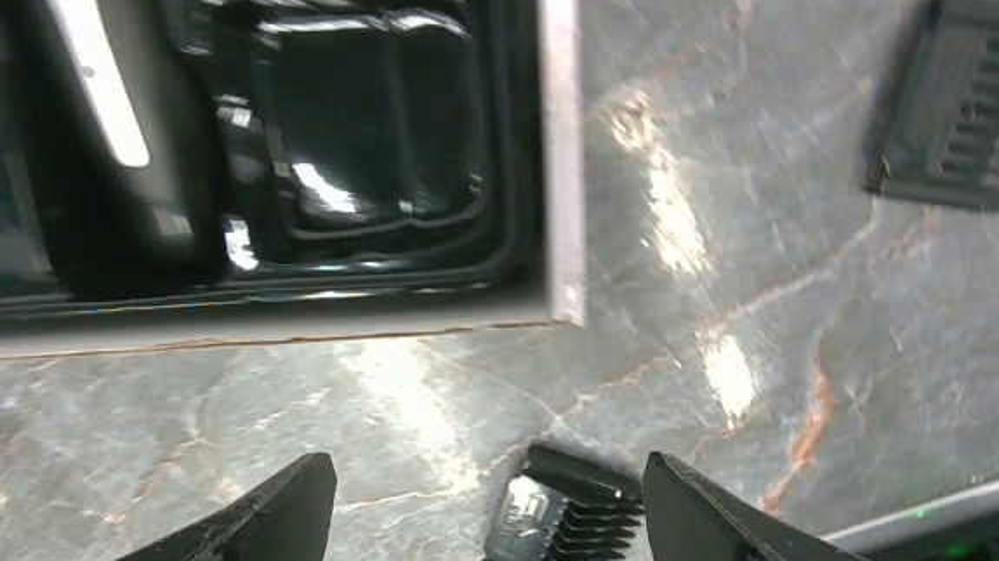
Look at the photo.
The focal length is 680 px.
[request] How far ahead of the fingertips, along the approach axis, is the black ribbed plastic guard comb near [973, 112]?
[reply] In the gripper's forward direction, the gap from the tips to the black ribbed plastic guard comb near [973, 112] measures 3.1 in.
[request] The black ribbed plastic guard comb near [973, 112] right of the gripper? True or false?
[reply] true
